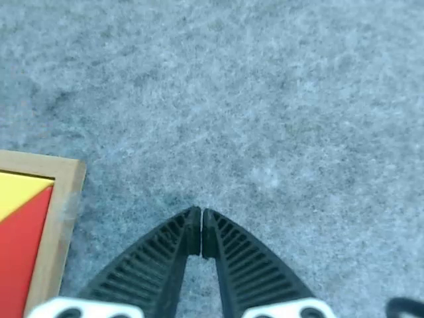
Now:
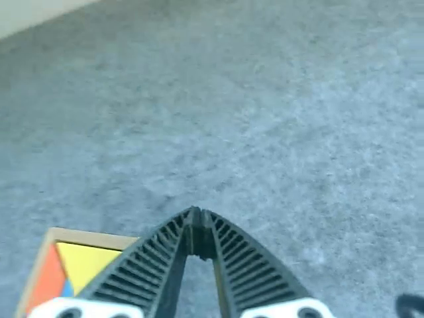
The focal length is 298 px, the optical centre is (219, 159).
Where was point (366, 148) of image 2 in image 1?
[350, 29]
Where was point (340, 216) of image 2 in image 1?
[303, 124]
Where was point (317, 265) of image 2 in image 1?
[267, 190]
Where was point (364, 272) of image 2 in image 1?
[326, 198]
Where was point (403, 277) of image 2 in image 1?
[374, 204]
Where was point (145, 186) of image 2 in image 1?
[29, 76]
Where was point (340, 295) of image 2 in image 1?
[292, 227]
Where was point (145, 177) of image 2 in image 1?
[29, 63]
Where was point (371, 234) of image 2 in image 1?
[341, 148]
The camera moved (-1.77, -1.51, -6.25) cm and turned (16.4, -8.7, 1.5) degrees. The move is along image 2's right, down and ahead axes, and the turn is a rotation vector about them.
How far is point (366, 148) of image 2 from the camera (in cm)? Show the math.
In image 1: (350, 29)
Lens distortion: small
Corrected for the turn = (350, 29) rotated by (-16.4, 8.7, -1.5) degrees = (392, 112)
Parallax in y = 112 - 148 = -36 px
Pixels from centre = 112 - 159 = -47 px
Depth = (focal length * move down - pixels from centre * move ahead) / parallax = (298 * (-1.51) - (-47) * (-6.25)) / (-36) = (-449.98 - 293.75) / (-36) = -743.73 / (-36) = 20.7 cm
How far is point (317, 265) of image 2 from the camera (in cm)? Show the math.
In image 1: (267, 190)
Lens distortion: small
Corrected for the turn = (267, 190) rotated by (-16.4, 8.7, -1.5) degrees = (323, 283)
Parallax in y = 283 - 265 = 18 px
Pixels from centre = 283 - 159 = 124 px
Depth = (focal length * move down - pixels from centre * move ahead) / parallax = (298 * (-1.51) - 124 * (-6.25)) / 18 = (-449.98 - (-775)) / 18 = 325.02 / 18 = 18.1 cm
